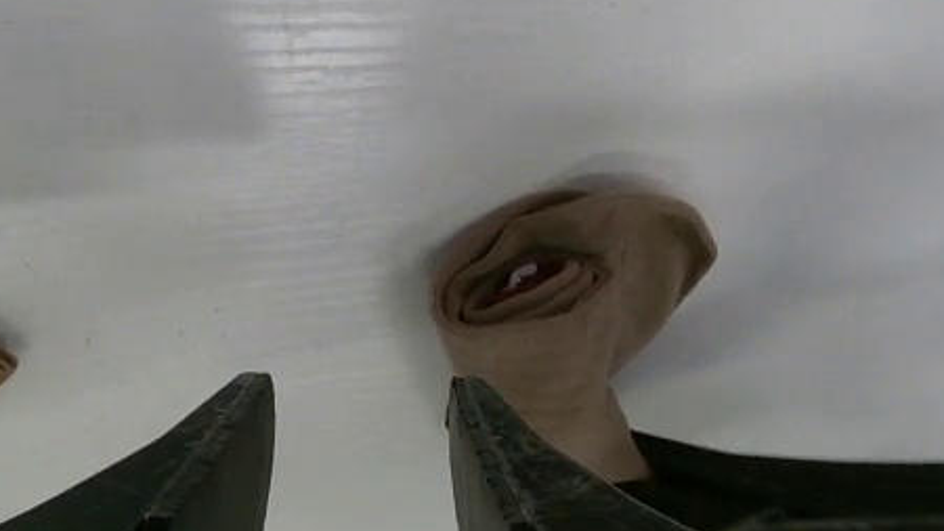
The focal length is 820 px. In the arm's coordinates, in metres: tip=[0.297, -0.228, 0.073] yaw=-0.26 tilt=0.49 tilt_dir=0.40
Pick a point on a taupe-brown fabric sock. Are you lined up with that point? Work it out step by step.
Taupe-brown fabric sock: pixel (561, 282)
Spot straight below the gripper: (265, 234)
Error right in the picture ~ 0.077 m
Error up in the picture ~ -0.026 m
Picture right, in the arm's axes = (cos(yaw), sin(yaw)) = (cos(-0.26), sin(-0.26)) = (0.966, -0.257)
Picture up, in the arm's axes = (-sin(yaw), cos(yaw)) = (0.257, 0.966)
Move = error right * picture right + error up * picture up = 0.077 * (0.966, -0.257) + (-0.026) * (0.257, 0.966) = (0.068, -0.045) m
New position = tip + move = (0.297, -0.228) + (0.068, -0.045) = (0.365, -0.273) m
Distance to move = sqrt(0.068**2 + (-0.045)**2) = 0.082 m
Lined up (within 0.02 m)? 0.082 >= 0.02, so no
